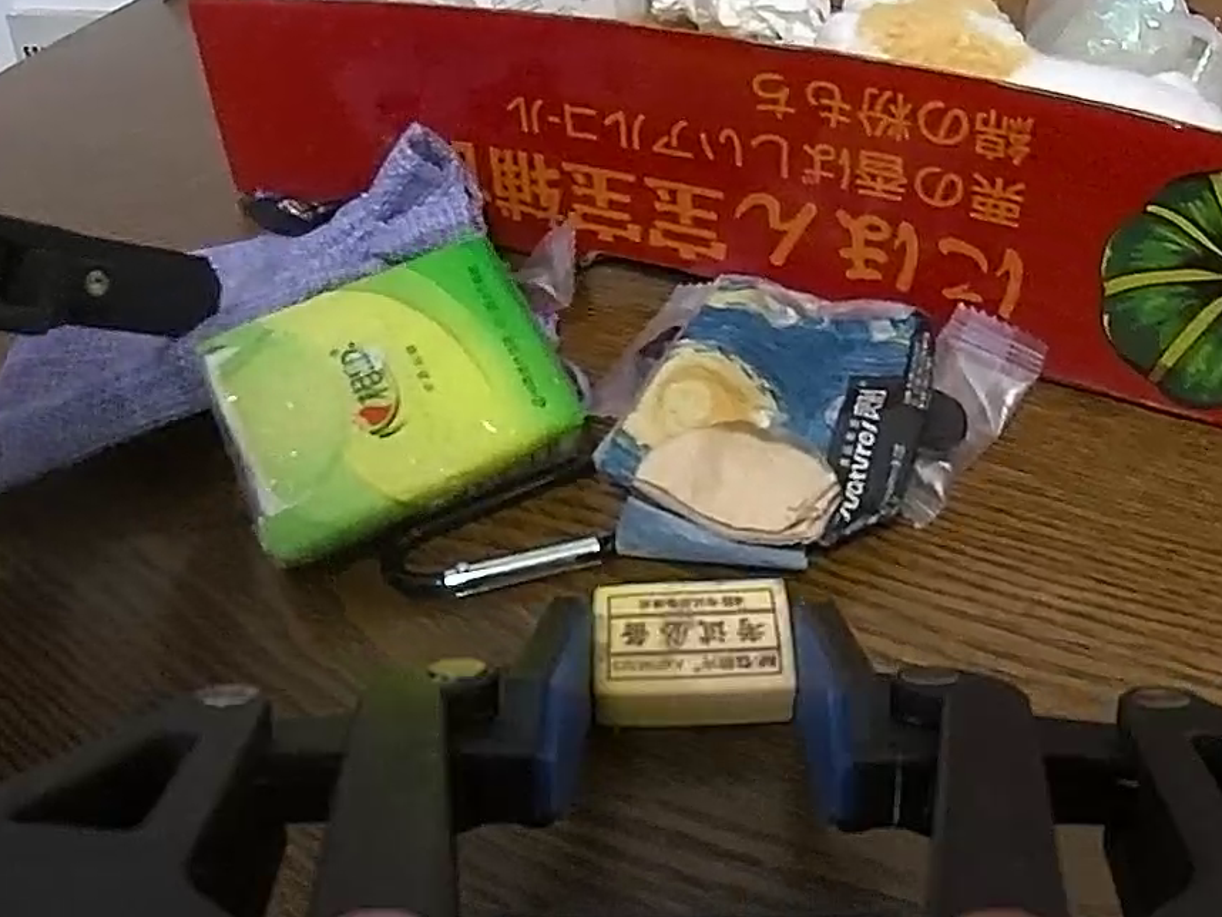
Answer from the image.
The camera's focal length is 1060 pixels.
[request] In a vertically flipped version of this photo, is the tissue pack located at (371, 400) on the left or right?
[reply] Left.
[request] After a pan to centre the tissue pack that stops halfway, on which side of centre does the tissue pack remain, left or right?
[reply] Left.
